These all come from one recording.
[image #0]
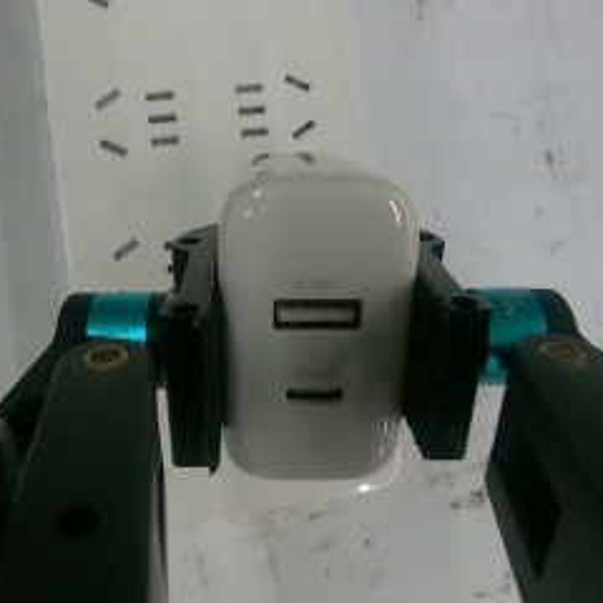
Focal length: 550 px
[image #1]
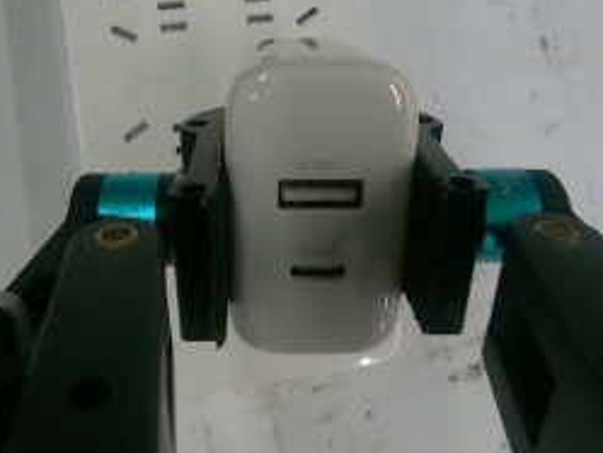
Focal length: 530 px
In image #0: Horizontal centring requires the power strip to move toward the right.
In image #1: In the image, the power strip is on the left.
